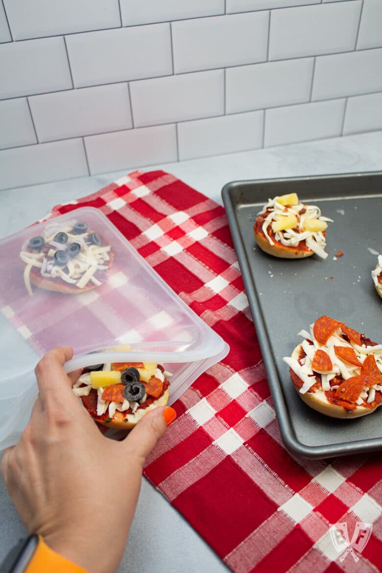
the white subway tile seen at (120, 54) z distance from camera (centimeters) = 102
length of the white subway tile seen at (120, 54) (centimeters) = 13
